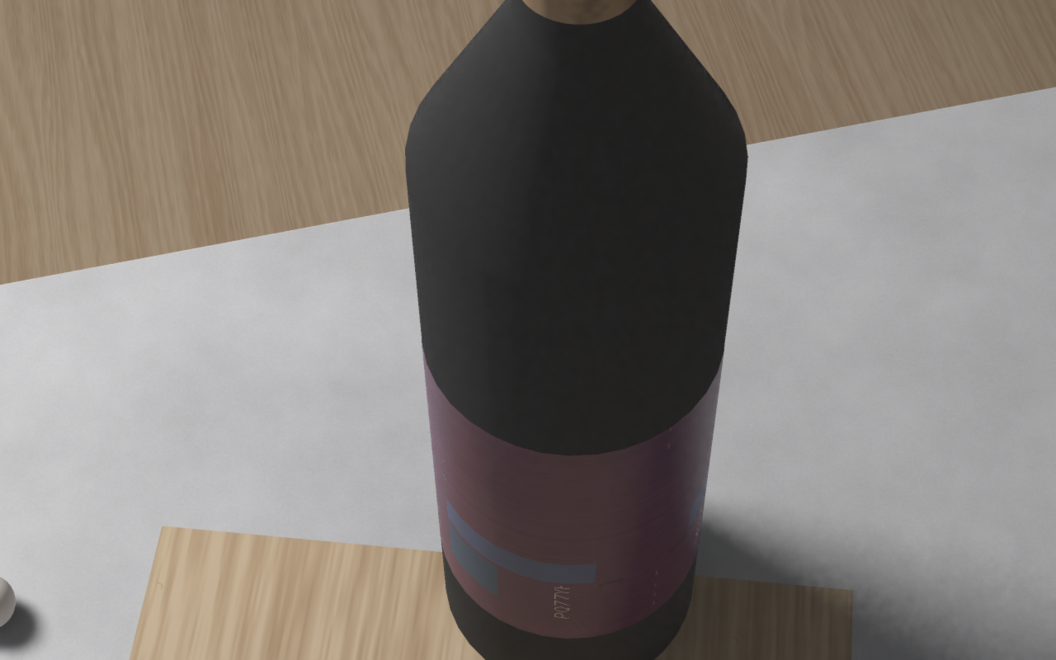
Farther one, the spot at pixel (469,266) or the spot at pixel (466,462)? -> the spot at pixel (466,462)
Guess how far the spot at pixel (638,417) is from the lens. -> 52.8 centimeters
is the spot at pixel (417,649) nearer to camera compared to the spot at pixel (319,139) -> yes
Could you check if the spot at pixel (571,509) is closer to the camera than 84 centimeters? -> yes
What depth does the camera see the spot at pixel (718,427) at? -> 72.5 centimeters
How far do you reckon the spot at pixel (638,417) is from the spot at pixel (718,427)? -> 20.1 centimeters
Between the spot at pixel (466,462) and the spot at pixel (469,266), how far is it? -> 10.1 centimeters
